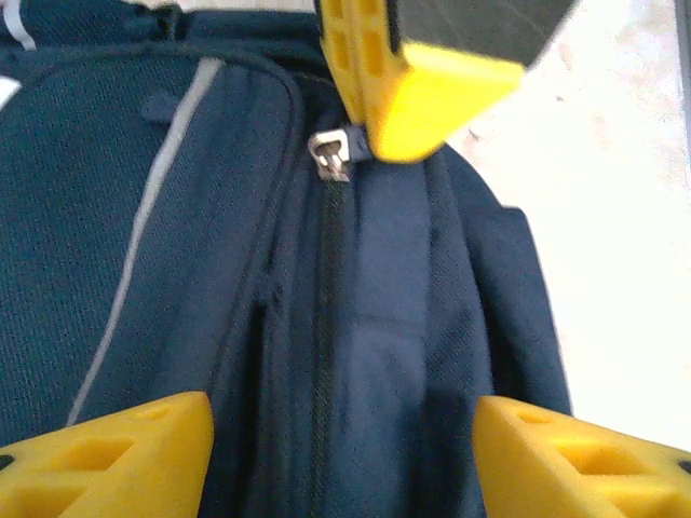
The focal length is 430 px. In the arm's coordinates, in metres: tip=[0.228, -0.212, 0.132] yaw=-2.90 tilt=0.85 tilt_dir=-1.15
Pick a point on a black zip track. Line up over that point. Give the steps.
Black zip track: pixel (324, 325)
Where the gripper would land: (350, 418)
Offset right in the image ~ -0.006 m
Offset up in the image ~ 0.023 m
Image right, in the arm's axes = (cos(yaw), sin(yaw)) = (cos(-2.90), sin(-2.90)) = (-0.971, -0.239)
Image up, in the arm's axes = (-sin(yaw), cos(yaw)) = (0.239, -0.971)
Move = offset right * image right + offset up * image up = -0.006 * (-0.971, -0.239) + 0.023 * (0.239, -0.971) = (0.011, -0.021) m
Goal = tip + move = (0.228, -0.212) + (0.011, -0.021) = (0.239, -0.233) m
Distance to move = sqrt(0.011**2 + (-0.021)**2) = 0.024 m
Already lined up (within 0.02 m)? 0.024 >= 0.02, so no
